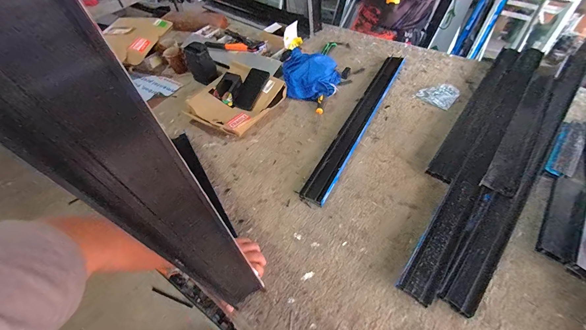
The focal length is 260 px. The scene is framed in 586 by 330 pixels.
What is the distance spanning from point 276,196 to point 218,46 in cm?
76.7

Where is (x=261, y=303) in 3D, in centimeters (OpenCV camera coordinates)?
(-6.5, 28.7, 54.6)

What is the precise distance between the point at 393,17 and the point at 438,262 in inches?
42.29

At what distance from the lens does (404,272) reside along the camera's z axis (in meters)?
0.547

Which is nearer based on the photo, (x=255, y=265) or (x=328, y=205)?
(x=255, y=265)

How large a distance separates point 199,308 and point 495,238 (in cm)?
114.1

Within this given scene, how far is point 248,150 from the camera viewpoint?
816 millimetres

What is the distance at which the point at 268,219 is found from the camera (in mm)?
665

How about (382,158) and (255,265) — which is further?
(382,158)

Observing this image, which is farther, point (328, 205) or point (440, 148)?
point (440, 148)

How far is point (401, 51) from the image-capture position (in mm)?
1116

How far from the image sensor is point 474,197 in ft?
2.097

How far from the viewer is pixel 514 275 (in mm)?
548

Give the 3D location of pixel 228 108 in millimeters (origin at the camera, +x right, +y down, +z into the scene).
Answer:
(-228, -199, 923)

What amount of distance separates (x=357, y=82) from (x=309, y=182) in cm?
51.8

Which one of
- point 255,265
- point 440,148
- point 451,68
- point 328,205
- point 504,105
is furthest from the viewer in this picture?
point 451,68

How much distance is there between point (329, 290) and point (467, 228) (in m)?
0.341

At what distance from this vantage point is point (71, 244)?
275mm

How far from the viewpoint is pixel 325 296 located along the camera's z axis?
0.548 metres

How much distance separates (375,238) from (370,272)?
0.262ft

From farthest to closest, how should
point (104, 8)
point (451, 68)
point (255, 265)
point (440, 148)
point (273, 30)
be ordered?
point (104, 8), point (273, 30), point (451, 68), point (440, 148), point (255, 265)

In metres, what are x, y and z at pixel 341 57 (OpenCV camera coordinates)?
(0.209, -0.458, 1.120)

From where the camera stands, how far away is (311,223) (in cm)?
65.1
